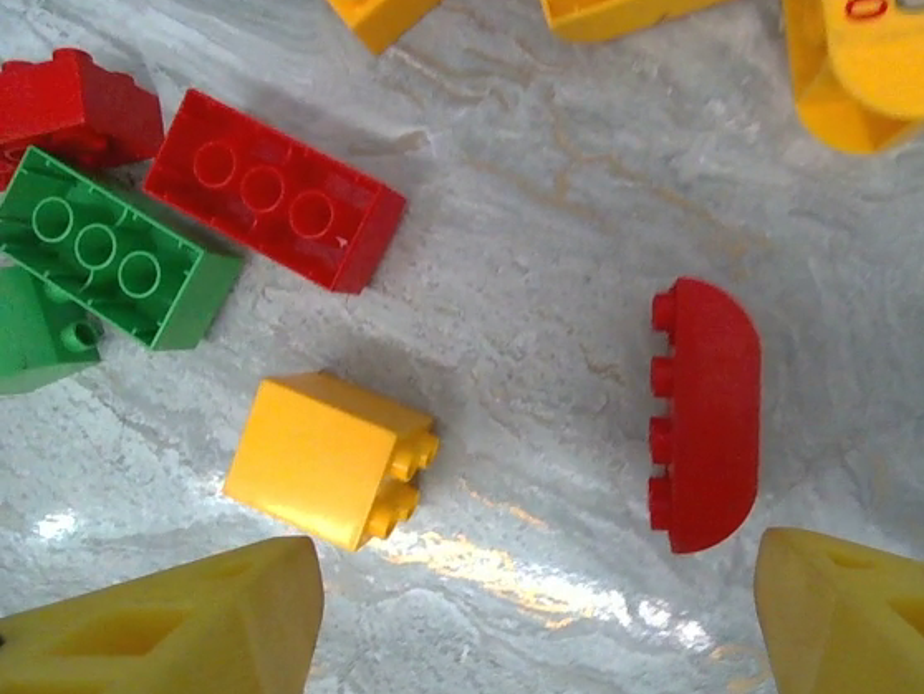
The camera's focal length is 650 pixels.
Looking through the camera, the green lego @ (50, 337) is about 18.8 cm away.
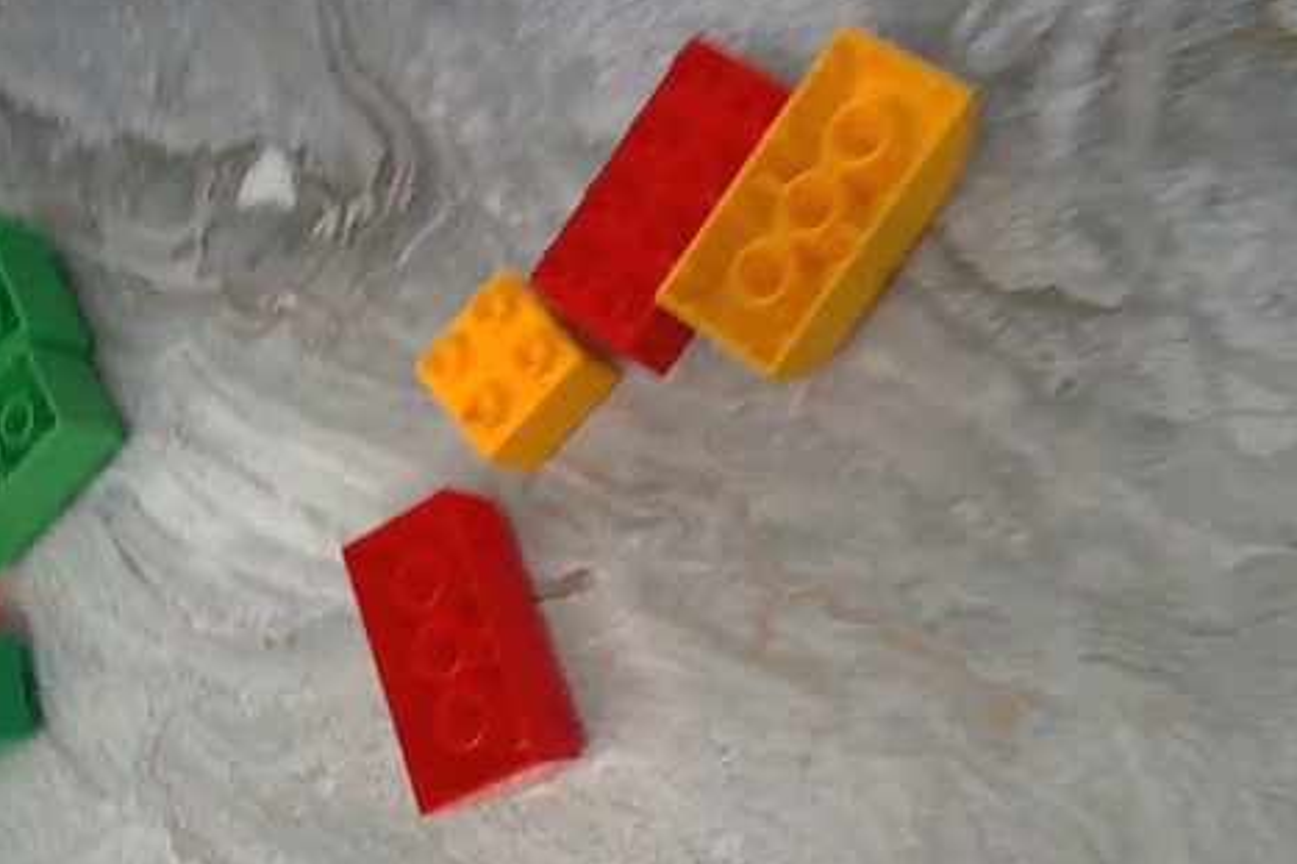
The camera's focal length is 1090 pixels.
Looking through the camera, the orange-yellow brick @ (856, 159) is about 21.1 cm away.
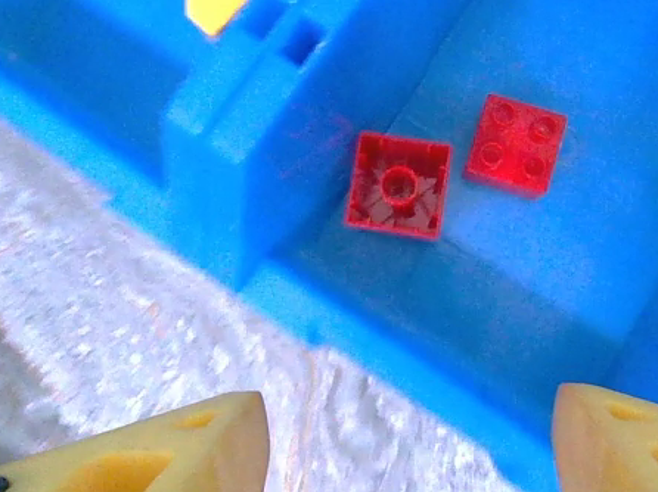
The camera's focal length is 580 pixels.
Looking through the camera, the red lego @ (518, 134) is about 21.8 cm away.
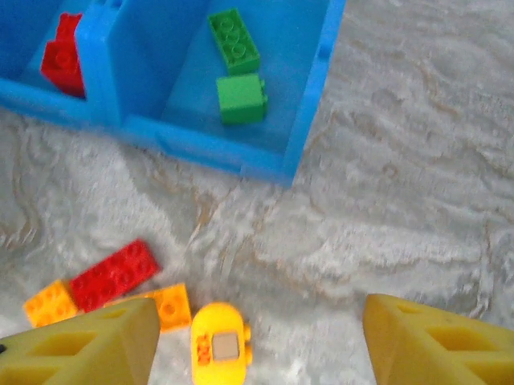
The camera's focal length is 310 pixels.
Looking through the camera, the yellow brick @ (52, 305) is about 24.2 cm away.
